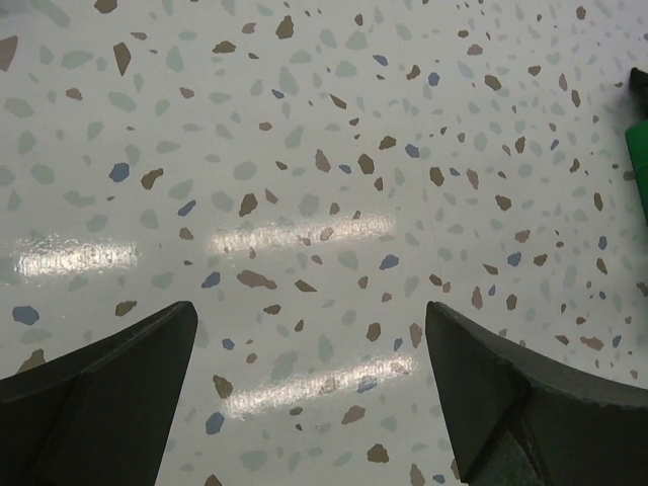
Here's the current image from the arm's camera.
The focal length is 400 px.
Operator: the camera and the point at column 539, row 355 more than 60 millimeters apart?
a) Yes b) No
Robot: a) Yes
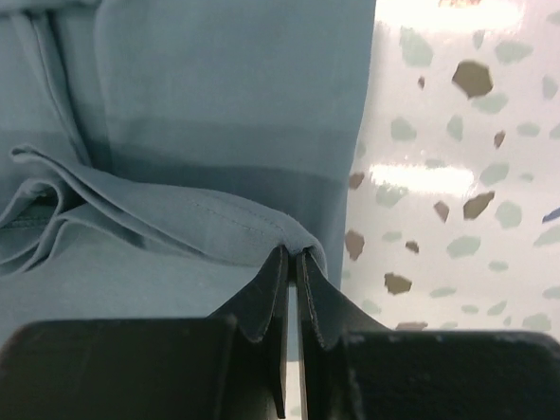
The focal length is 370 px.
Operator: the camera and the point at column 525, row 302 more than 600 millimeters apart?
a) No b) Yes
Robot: a) No
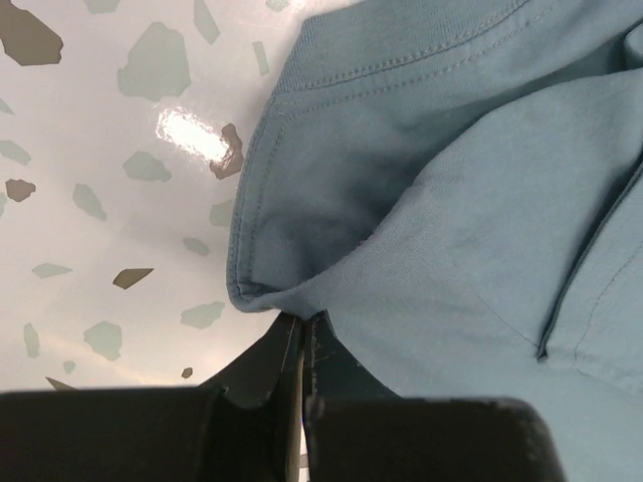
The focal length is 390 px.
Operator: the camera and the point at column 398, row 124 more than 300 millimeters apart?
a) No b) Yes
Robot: a) No
